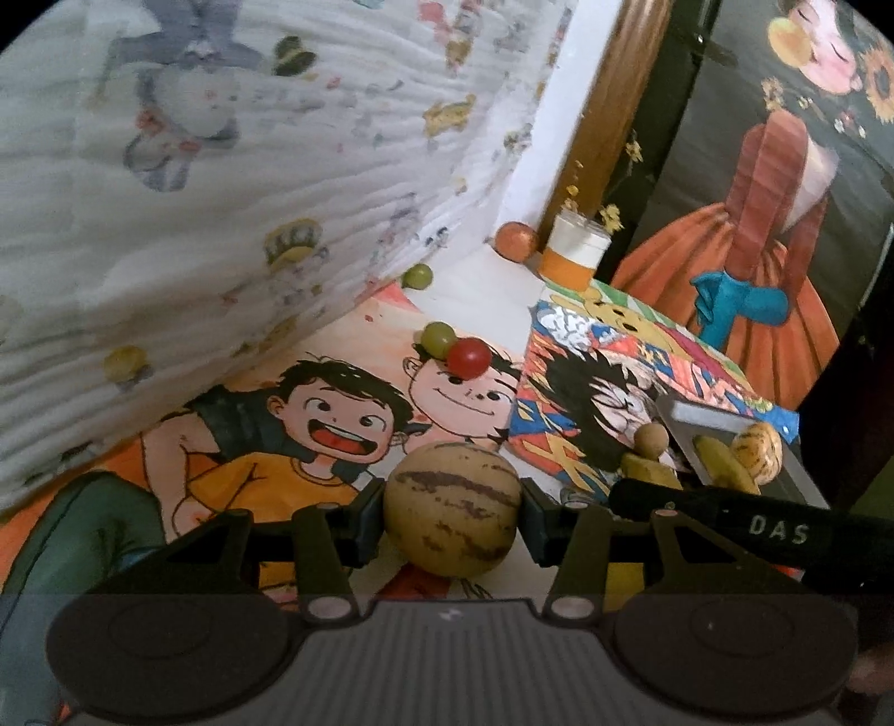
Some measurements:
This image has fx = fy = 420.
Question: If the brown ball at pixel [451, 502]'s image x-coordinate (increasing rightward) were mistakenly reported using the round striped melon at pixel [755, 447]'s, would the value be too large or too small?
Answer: Too large.

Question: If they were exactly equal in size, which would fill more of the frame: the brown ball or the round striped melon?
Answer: The brown ball.

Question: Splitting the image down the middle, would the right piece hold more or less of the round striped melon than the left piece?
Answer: More.

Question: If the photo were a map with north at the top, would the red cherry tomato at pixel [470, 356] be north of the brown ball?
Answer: Yes.

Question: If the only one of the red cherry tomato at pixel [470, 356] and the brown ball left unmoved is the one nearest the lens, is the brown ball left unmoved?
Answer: Yes.

